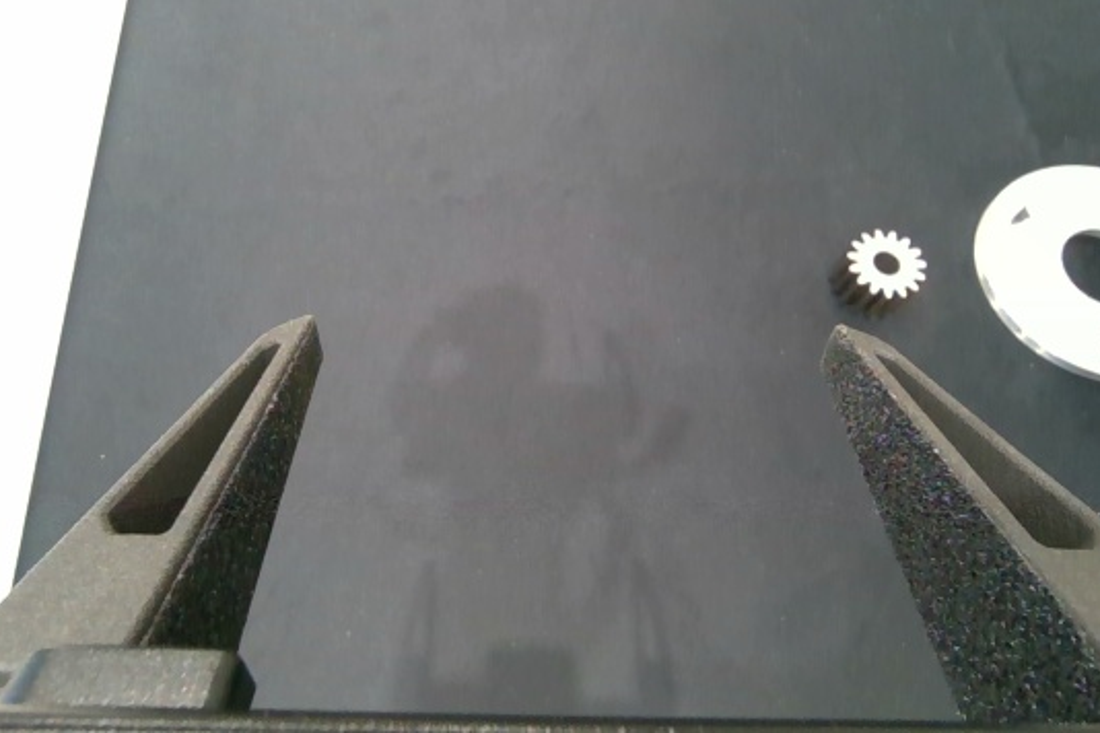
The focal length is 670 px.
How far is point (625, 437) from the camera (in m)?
0.362
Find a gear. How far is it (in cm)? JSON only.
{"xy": [880, 268], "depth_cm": 37.4}
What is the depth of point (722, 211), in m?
0.411
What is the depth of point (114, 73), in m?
0.452
